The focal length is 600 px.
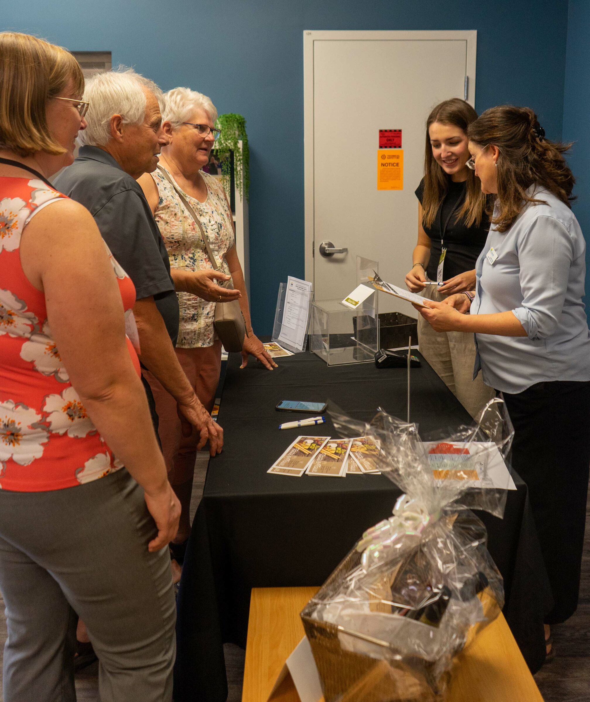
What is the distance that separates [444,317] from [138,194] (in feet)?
3.05

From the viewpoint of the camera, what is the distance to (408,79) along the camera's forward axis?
3.72 metres

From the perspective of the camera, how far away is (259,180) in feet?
12.8

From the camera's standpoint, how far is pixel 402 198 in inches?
153

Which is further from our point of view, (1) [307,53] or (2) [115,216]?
(1) [307,53]

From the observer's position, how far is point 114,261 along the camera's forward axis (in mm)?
965

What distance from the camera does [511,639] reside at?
3.66 ft

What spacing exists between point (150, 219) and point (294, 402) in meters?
0.71

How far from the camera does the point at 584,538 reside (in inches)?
96.3

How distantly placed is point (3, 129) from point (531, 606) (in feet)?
4.55

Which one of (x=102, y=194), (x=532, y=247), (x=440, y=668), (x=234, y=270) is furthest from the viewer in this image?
(x=234, y=270)

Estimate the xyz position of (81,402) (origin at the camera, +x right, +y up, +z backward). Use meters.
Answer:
(-0.33, -0.08, -0.91)

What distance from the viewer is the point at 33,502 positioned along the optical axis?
899mm

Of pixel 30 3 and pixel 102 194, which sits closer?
pixel 102 194

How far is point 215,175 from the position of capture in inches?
144

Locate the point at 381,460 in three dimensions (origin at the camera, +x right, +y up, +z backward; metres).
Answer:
(0.14, -0.18, -0.98)

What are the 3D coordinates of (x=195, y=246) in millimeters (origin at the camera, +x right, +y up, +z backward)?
(-346, 364, -2084)

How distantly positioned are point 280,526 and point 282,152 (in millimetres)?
3030

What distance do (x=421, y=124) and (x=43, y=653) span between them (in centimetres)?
355

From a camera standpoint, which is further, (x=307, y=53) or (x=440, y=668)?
(x=307, y=53)

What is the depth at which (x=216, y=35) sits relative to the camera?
12.1 ft

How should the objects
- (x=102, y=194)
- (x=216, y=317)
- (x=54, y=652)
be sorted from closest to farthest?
(x=54, y=652)
(x=102, y=194)
(x=216, y=317)

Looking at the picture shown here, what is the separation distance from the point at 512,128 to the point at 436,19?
98.0 inches
